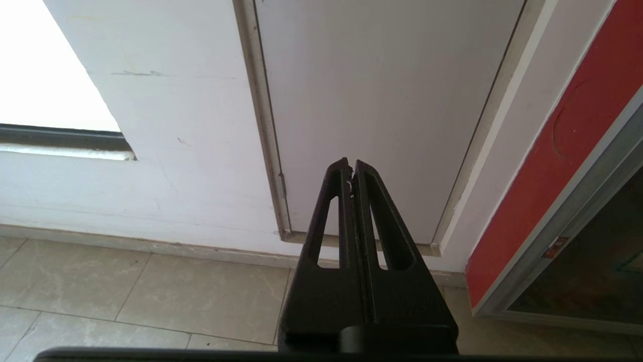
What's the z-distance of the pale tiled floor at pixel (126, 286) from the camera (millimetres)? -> 1201mm
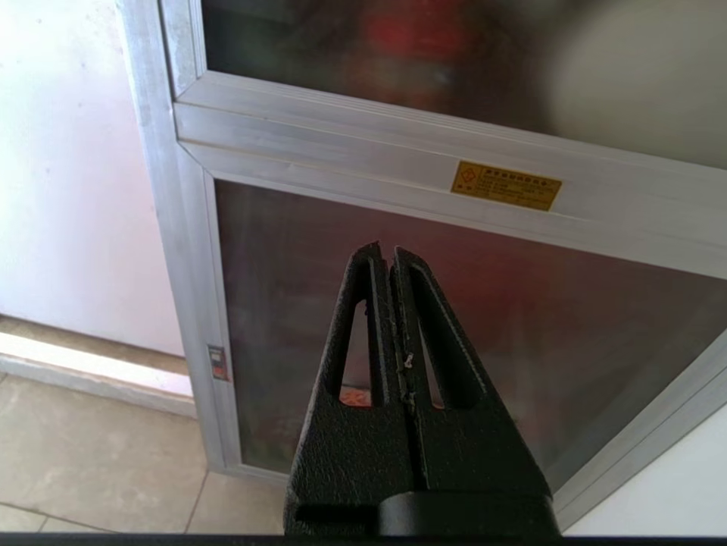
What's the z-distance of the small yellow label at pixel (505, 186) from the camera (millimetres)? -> 413mm
